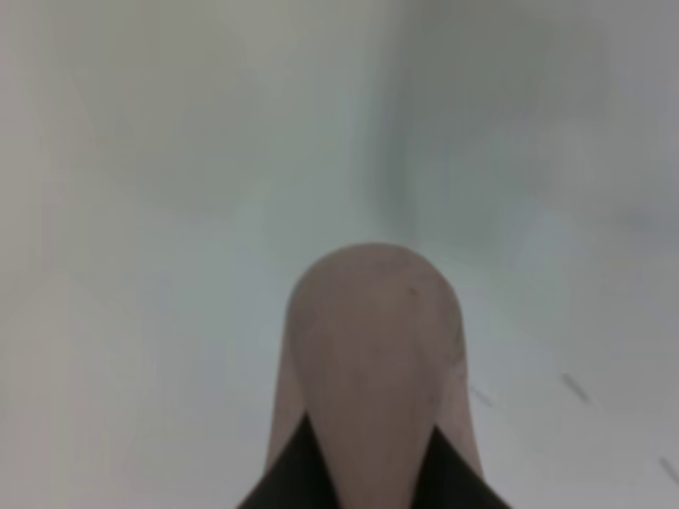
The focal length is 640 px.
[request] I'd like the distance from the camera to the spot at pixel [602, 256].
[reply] Somewhere near 19.8 centimeters.
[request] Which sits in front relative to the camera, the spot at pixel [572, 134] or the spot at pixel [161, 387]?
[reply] The spot at pixel [572, 134] is nearer.
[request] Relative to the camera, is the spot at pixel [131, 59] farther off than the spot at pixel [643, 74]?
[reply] Yes
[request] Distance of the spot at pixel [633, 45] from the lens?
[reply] Maybe 18.8 centimeters.
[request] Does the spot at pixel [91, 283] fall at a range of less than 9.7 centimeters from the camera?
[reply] No
